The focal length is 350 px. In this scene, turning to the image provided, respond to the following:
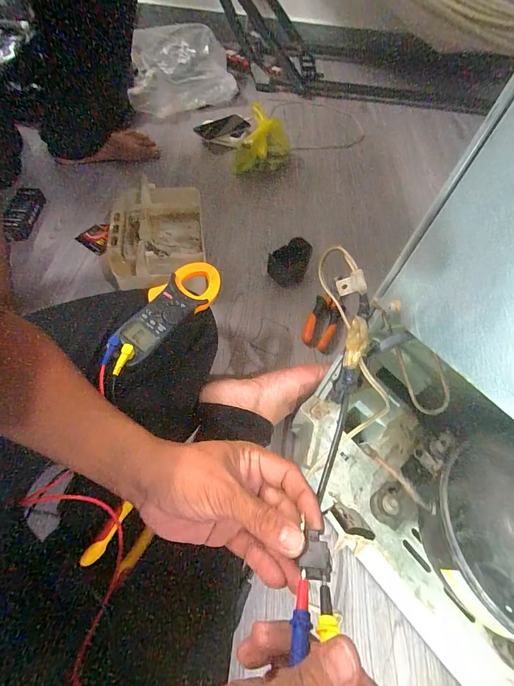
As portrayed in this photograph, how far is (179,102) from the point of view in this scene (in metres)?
1.000

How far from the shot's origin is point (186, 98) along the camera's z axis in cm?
102.3

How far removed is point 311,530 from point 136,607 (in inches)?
9.22

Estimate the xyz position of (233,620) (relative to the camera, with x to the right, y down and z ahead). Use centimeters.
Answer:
(-2.4, 26.8, 36.3)

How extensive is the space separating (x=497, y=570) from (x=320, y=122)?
112.7 centimetres

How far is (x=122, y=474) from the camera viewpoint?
0.906 feet

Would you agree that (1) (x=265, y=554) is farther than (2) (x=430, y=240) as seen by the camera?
Yes

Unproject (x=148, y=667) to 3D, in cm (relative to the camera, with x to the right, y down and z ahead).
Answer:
(-9.8, 28.8, 33.4)

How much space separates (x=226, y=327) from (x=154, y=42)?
985mm

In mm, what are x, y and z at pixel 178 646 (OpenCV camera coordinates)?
(-75, 282, 349)

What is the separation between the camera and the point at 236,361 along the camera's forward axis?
0.604 metres

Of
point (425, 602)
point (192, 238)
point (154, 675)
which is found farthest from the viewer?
point (192, 238)

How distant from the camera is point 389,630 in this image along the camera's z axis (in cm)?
45.5

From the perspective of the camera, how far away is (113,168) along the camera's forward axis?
83.9 centimetres

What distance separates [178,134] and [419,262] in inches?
38.73

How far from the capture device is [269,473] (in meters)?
0.285

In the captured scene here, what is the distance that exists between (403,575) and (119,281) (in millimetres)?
564

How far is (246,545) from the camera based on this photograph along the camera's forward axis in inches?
11.07

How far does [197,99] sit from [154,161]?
12.96 inches

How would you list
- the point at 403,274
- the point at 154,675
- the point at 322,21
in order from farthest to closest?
the point at 322,21
the point at 154,675
the point at 403,274

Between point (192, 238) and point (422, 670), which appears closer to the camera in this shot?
point (422, 670)

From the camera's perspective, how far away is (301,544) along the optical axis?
24.3 cm

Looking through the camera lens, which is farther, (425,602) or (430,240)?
(425,602)
